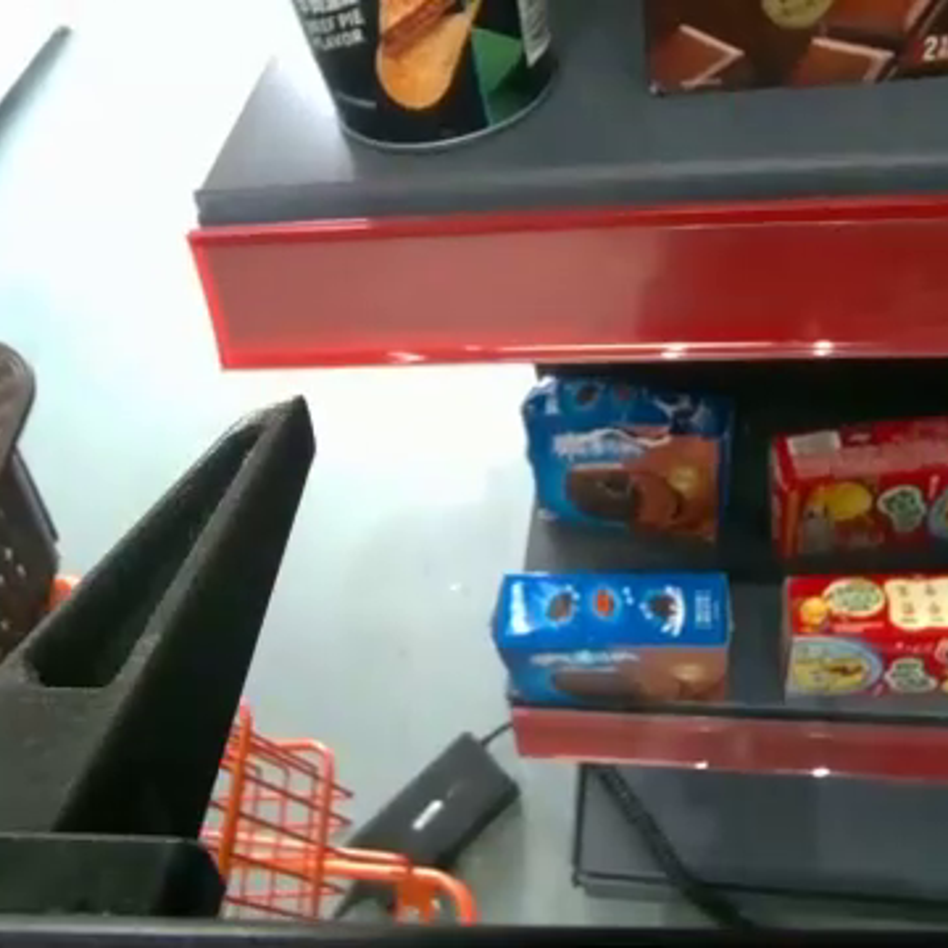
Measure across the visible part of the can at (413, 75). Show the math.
True size ~ 6.3 cm
Edge pixels: (325, 75), (551, 75)
Size in pixels = 551 - 325 = 226 px
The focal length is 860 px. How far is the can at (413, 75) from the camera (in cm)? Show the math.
Depth = focal length * true size / size in pixels = 860 * 6.3 / 226 = 24.0 cm
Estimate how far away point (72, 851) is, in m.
0.062
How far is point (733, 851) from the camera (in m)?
0.889
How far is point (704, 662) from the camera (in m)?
0.513
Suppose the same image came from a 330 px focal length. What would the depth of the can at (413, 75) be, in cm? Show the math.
Depth = focal length * true size / size in pixels = 330 * 6.3 / 226 = 9.2 cm
